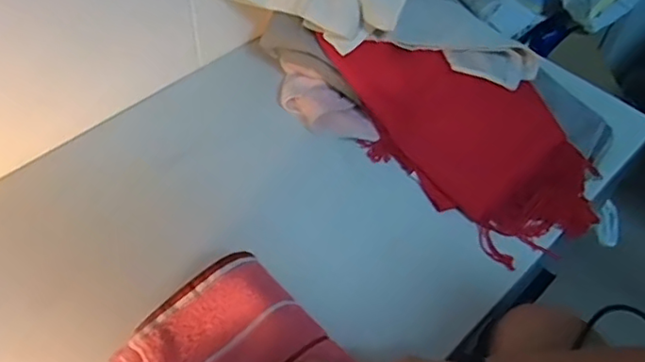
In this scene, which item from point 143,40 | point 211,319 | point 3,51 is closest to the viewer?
point 211,319

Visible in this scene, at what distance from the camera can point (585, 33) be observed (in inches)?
41.64

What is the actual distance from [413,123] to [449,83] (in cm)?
6.9

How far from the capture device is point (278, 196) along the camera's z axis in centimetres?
70.7

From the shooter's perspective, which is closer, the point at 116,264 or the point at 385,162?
the point at 116,264

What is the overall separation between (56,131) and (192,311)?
294mm

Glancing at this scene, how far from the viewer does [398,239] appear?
2.250ft

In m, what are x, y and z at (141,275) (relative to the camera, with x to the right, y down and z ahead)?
(-0.190, 0.100, 0.632)

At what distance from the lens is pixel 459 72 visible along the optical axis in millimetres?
741

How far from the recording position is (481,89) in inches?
28.86

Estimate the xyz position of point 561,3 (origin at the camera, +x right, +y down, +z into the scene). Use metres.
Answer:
(0.413, -0.307, 1.039)

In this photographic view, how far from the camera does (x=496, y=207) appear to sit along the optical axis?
0.689 meters

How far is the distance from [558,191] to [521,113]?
10.4 centimetres

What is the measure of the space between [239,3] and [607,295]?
91.0 centimetres

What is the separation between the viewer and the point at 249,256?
0.587 m

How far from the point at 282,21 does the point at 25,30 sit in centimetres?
29.6

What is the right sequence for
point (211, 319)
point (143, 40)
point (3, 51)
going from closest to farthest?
point (211, 319)
point (3, 51)
point (143, 40)

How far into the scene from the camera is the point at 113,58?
2.327ft

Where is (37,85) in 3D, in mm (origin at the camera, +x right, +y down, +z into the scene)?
(-315, -106, 663)

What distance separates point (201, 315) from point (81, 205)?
21.8 cm

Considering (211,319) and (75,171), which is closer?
(211,319)

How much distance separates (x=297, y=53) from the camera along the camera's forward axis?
777 mm

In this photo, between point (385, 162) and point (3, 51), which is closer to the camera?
point (3, 51)
